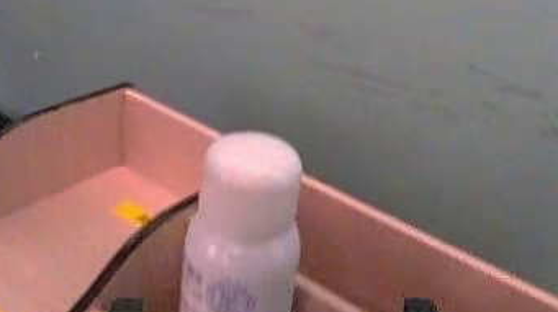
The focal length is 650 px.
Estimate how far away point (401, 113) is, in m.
0.376
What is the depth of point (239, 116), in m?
0.456
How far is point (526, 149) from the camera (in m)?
0.337
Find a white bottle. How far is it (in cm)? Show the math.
Pixel: (241, 244)
Opposite edges: (184, 260), (293, 277)
Span in the image = √((293 - 184)² + (277 - 260)²) = 110 px
Real span ≈ 4.0 cm
Depth = focal length · real span / span in the image = 650 · 4.0 / 110 = 23.6 cm
